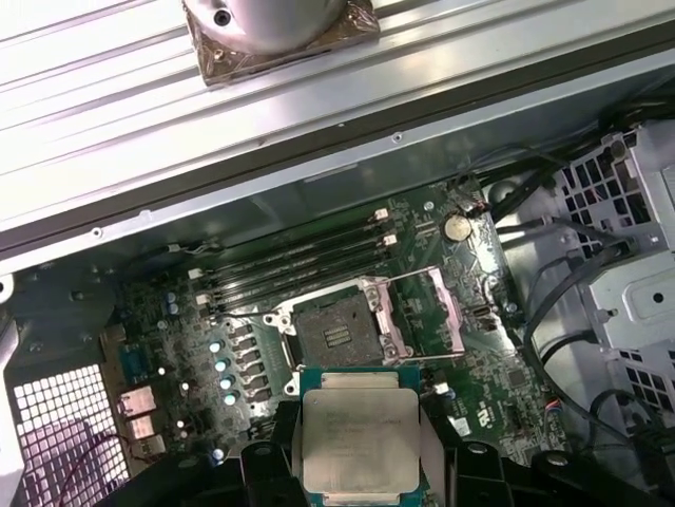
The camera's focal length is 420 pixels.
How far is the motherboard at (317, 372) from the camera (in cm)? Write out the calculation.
True size ~ 30.0 cm
Endpoints: (127, 429), (519, 312)
Apparent size = sqrt((519 - 127)**2 + (429 - 312)**2) = 409 px
Depth = focal length * true size / apparent size = 420 * 30.0 / 409 = 30.8 cm
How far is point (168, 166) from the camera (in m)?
0.36
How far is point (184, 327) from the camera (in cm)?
32.7
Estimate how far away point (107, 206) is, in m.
0.18
